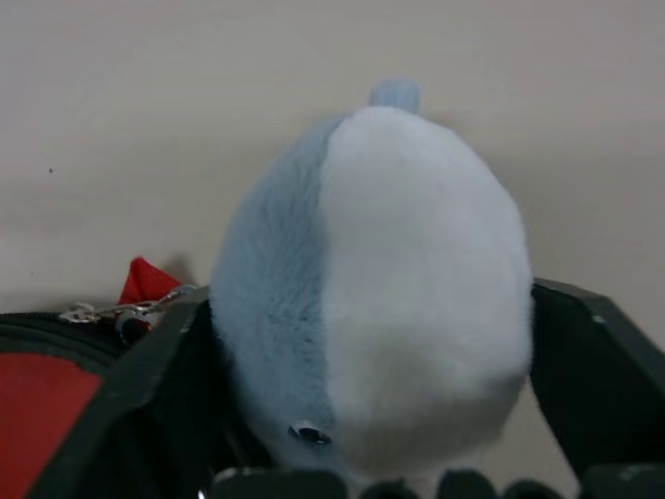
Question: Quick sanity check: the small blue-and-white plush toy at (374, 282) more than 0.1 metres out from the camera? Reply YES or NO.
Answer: NO.

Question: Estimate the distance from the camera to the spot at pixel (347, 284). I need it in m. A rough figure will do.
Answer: 0.07

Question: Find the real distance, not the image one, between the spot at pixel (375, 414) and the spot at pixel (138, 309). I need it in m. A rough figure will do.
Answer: 0.08

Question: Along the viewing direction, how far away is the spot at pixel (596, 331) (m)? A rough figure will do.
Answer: 0.07

